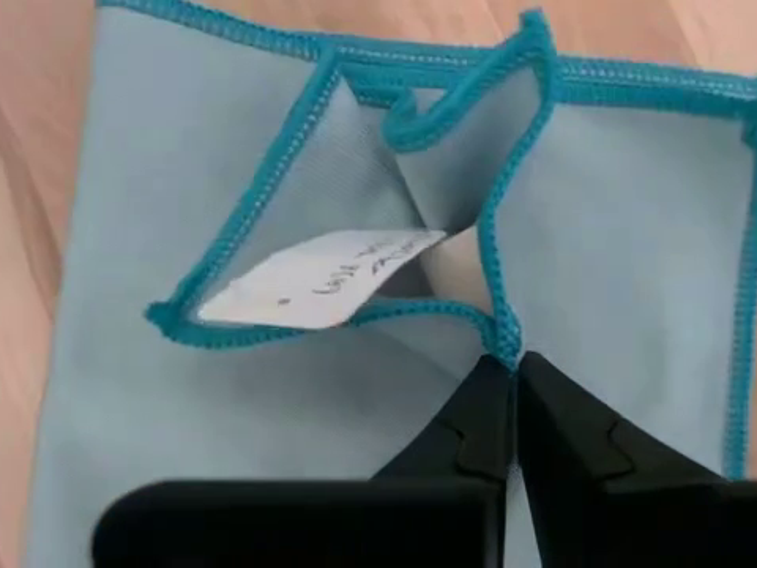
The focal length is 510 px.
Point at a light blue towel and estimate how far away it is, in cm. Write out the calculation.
Position in the image: (275, 136)
Opposite edges: (65, 282), (754, 307)
Apparent size = √((754 - 65)² + (307 - 282)²) = 689 px
Real size ≈ 19.0 cm
Depth = focal length × real size / apparent size = 510 × 19.0 / 689 = 14.1 cm
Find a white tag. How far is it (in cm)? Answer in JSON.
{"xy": [303, 291], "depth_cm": 11.8}
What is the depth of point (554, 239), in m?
0.137
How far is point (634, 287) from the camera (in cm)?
13.7
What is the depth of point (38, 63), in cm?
14.7
